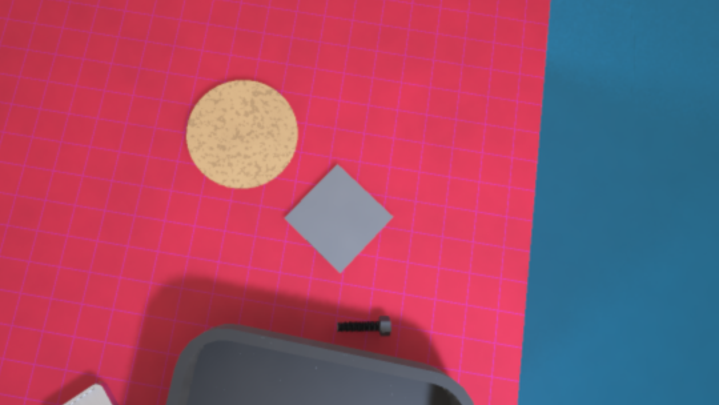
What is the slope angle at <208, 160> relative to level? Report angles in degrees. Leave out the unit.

0

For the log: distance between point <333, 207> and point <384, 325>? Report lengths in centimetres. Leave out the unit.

9.4

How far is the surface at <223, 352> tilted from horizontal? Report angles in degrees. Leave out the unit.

0

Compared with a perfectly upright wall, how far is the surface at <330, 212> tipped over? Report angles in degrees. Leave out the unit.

90

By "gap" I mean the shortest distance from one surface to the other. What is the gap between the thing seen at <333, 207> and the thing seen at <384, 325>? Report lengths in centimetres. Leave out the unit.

3.4

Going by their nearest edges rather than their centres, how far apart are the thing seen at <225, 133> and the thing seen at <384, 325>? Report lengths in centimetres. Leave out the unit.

11.6

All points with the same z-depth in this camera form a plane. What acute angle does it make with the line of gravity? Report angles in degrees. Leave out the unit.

81

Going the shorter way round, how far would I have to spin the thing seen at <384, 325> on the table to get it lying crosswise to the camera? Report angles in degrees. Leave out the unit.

2

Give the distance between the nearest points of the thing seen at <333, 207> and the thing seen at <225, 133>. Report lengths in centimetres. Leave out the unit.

2.7

